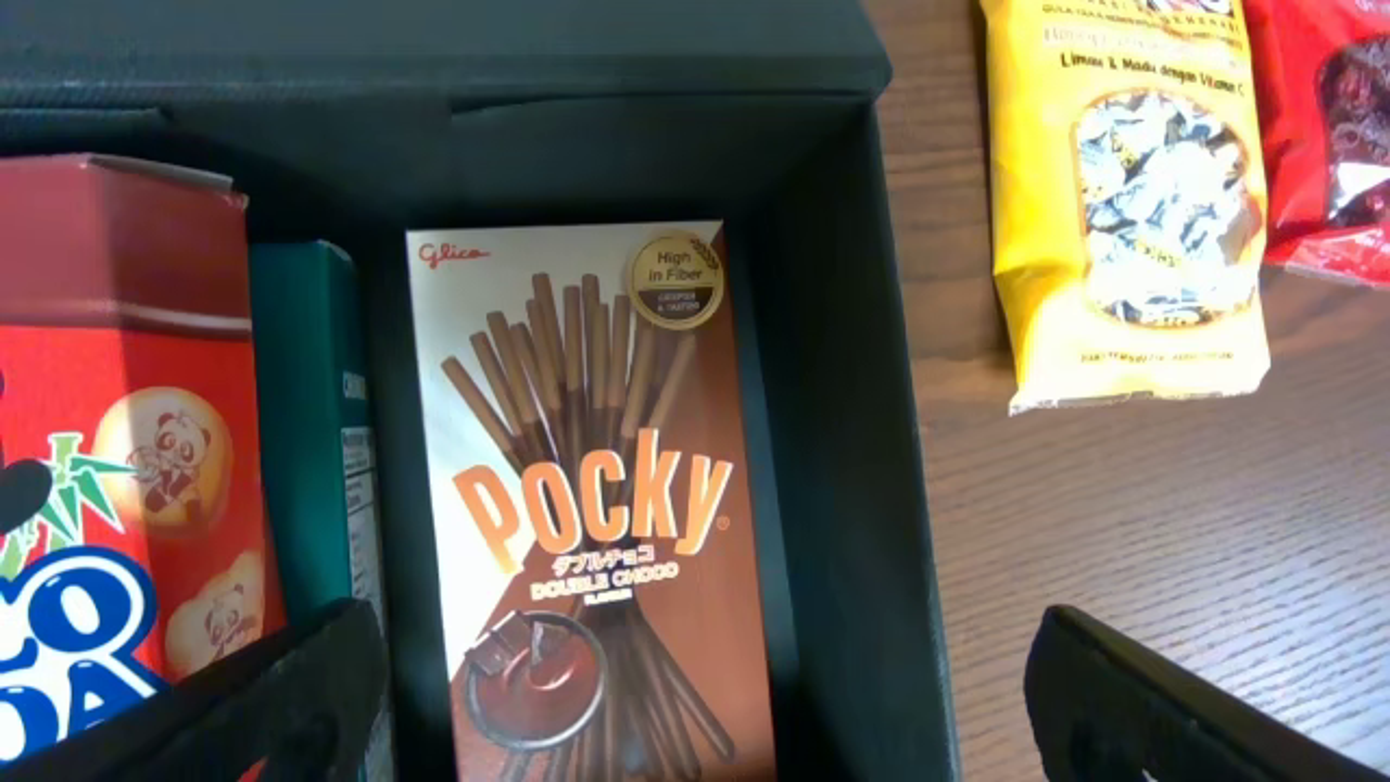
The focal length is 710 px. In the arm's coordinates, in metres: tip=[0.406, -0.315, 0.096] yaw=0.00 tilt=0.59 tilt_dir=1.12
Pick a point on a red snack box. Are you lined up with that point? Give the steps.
Red snack box: pixel (122, 435)
Where the gripper would land: (606, 553)
Error right in the picture ≈ -0.073 m
Error up in the picture ≈ 0.027 m
Picture right, in the arm's axes = (cos(yaw), sin(yaw)) = (cos(0.00), sin(0.00)) = (1.000, 0.000)
Picture up, in the arm's axes = (-sin(yaw), cos(yaw)) = (0.000, 1.000)
Move = error right · picture right + error up · picture up = -0.073 · (1.000, 0.000) + 0.027 · (0.000, 1.000) = (-0.073, 0.027) m
New position = tip + move = (0.406, -0.315) + (-0.073, 0.027) = (0.333, -0.288) m
Length of the move = √((-0.073)² + 0.027²) = 0.078 m
Lined up (within 0.02 m)? 0.078 ≥ 0.02, so no
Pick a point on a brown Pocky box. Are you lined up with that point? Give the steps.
Brown Pocky box: pixel (587, 513)
Where the gripper would land: (606, 553)
Error right in the picture ≈ -0.004 m
Error up in the picture ≈ 0.010 m
Picture right, in the arm's axes = (cos(yaw), sin(yaw)) = (cos(0.00), sin(0.00)) = (1.000, 0.000)
Picture up, in the arm's axes = (-sin(yaw), cos(yaw)) = (0.000, 1.000)
Move = error right · picture right + error up · picture up = -0.004 · (1.000, 0.000) + 0.010 · (0.000, 1.000) = (-0.004, 0.010) m
New position = tip + move = (0.406, -0.315) + (-0.004, 0.010) = (0.402, -0.305) m
Length of the move = √((-0.004)² + 0.010²) = 0.011 m
Lined up (within 0.02 m)? 0.011 < 0.02, so yes
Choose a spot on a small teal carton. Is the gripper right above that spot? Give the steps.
Small teal carton: pixel (305, 435)
Where the gripper would land: (606, 553)
Error right in the picture ≈ -0.062 m
Error up in the picture ≈ 0.027 m
Picture right, in the arm's axes = (cos(yaw), sin(yaw)) = (cos(0.00), sin(0.00)) = (1.000, 0.000)
Picture up, in the arm's axes = (-sin(yaw), cos(yaw)) = (0.000, 1.000)
Move = error right · picture right + error up · picture up = -0.062 · (1.000, 0.000) + 0.027 · (0.000, 1.000) = (-0.062, 0.027) m
New position = tip + move = (0.406, -0.315) + (-0.062, 0.027) = (0.344, -0.288) m
Length of the move = √((-0.062)² + 0.027²) = 0.068 m
Lined up (within 0.02 m)? 0.068 ≥ 0.02, so no
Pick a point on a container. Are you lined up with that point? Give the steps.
Container: pixel (837, 326)
Where the gripper would land: (606, 553)
Error right in the picture ≈ 0.044 m
Error up in the picture ≈ 0.052 m
Picture right, in the arm's axes = (cos(yaw), sin(yaw)) = (cos(0.00), sin(0.00)) = (1.000, 0.000)
Picture up, in the arm's axes = (-sin(yaw), cos(yaw)) = (0.000, 1.000)
Move = error right · picture right + error up · picture up = 0.044 · (1.000, 0.000) + 0.052 · (0.000, 1.000) = (0.044, 0.052) m
New position = tip + move = (0.406, -0.315) + (0.044, 0.052) = (0.450, -0.263) m
Length of the move = √(0.044² + 0.052²) = 0.068 m
Lined up (within 0.02 m)? 0.068 ≥ 0.02, so no
